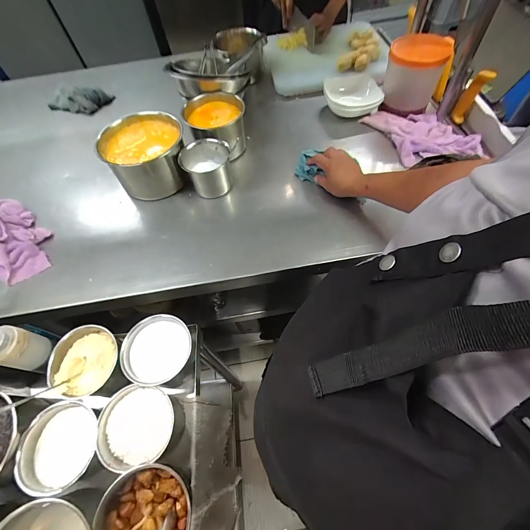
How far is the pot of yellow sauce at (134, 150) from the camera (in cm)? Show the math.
Edge pixels: (139, 112), (139, 200)
Real span: about 21.4 cm
Span in the image = 200 - 112 = 88 px
Focal length: about 280 px
Distance = focal length * real span / span in the image = 280 * 21.4 / 88 = 68.1 cm
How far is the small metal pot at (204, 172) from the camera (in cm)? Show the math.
Edge pixels: (205, 138), (205, 198)
Real span: about 14.4 cm
Span in the image = 198 - 138 = 60 px
Distance = focal length * real span / span in the image = 280 * 14.4 / 60 = 67.2 cm
